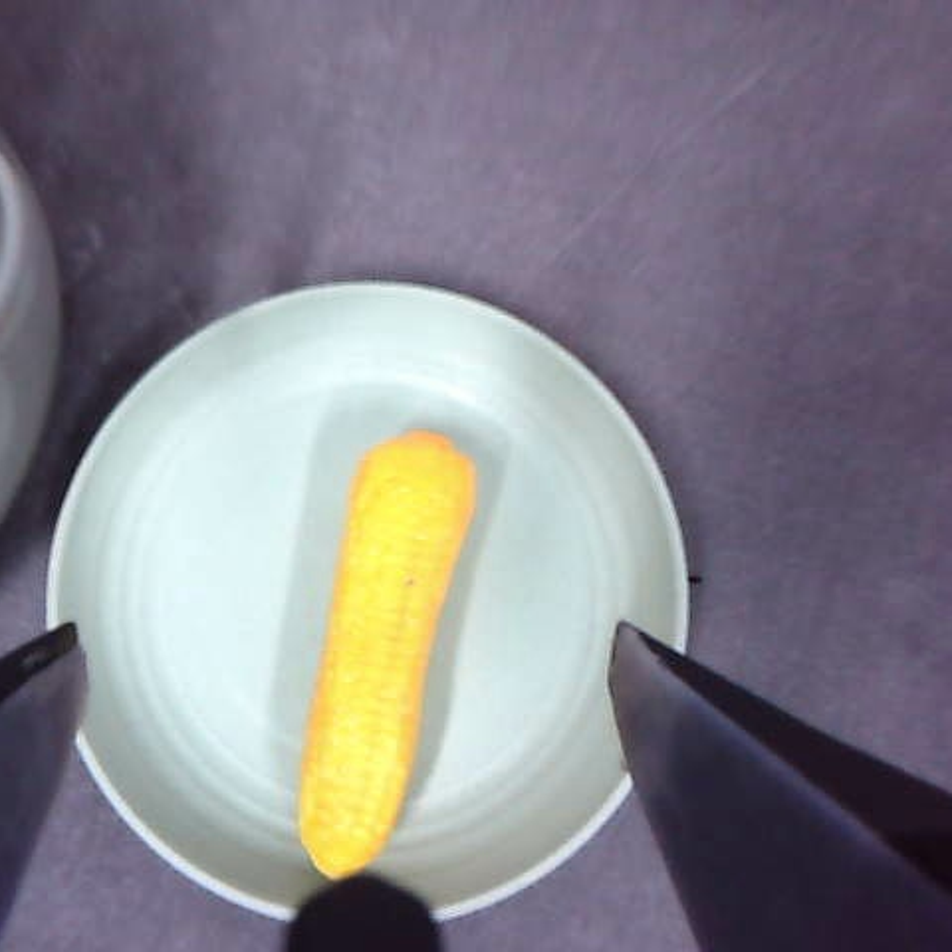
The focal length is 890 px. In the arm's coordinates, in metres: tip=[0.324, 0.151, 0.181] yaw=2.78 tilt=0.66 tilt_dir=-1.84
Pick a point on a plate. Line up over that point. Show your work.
Plate: pixel (195, 516)
Spot straight below the gripper: (375, 691)
Gap right in the picture ≈ -0.065 m
Gap up in the picture ≈ 0.061 m
Picture right, in the arm's axes = (cos(yaw), sin(yaw)) = (cos(2.78), sin(2.78)) = (-0.935, 0.354)
Picture up, in the arm's axes = (-sin(yaw), cos(yaw)) = (-0.354, -0.935)
Move = gap right × picture right + gap up × picture up = -0.065 × (-0.935, 0.354) + 0.061 × (-0.354, -0.935) = (0.039, -0.080) m
Target = tip + move = (0.324, 0.151) + (0.039, -0.080) = (0.363, 0.071) m
Distance to move = √(0.039² + (-0.080)²) = 0.089 m
Lined up already (within 0.02 m)? 0.089 ≥ 0.02, so no
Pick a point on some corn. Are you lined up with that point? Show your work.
Corn: pixel (383, 645)
Spot straight below the gripper: (375, 691)
Gap right in the picture ≈ 0.002 m
Gap up in the picture ≈ 0.014 m
Picture right, in the arm's axes = (cos(yaw), sin(yaw)) = (cos(2.78), sin(2.78)) = (-0.935, 0.354)
Picture up, in the arm's axes = (-sin(yaw), cos(yaw)) = (-0.354, -0.935)
Move = gap right × picture right + gap up × picture up = 0.002 × (-0.935, 0.354) + 0.014 × (-0.354, -0.935) = (-0.007, -0.012) m
Target = tip + move = (0.324, 0.151) + (-0.007, -0.012) = (0.317, 0.139) m
Distance to move = √((-0.007)² + (-0.012)²) = 0.014 m
Lined up (within 0.02 m)? 0.014 < 0.02, so yes
